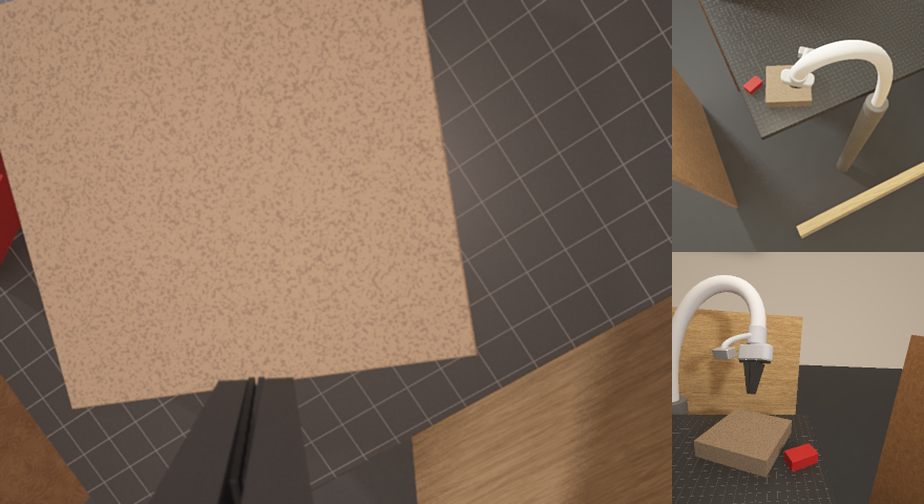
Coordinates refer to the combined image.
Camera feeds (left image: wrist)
[request] Of the spot at pixel x=587, y=361 and the box near x=230, y=190, which sits deeper in the scene?
[reply] Ranking the spot at pixel x=587, y=361 and the box near x=230, y=190 by depth, the farther comes out as the spot at pixel x=587, y=361.
[request] Of the spot at pixel x=144, y=362 and the spot at pixel x=70, y=413, which sits deeper in the scene?
[reply] Ranking the spot at pixel x=144, y=362 and the spot at pixel x=70, y=413 by depth, the farther comes out as the spot at pixel x=70, y=413.
[request] Of the spot at pixel x=317, y=39 and the spot at pixel x=87, y=346, which sits deeper in the scene?
[reply] Ranking the spot at pixel x=317, y=39 and the spot at pixel x=87, y=346 by depth, the farther comes out as the spot at pixel x=87, y=346.
[request] Of the spot at pixel x=473, y=235 and the spot at pixel x=191, y=41, which sits deeper in the scene?
[reply] Ranking the spot at pixel x=473, y=235 and the spot at pixel x=191, y=41 by depth, the farther comes out as the spot at pixel x=473, y=235.
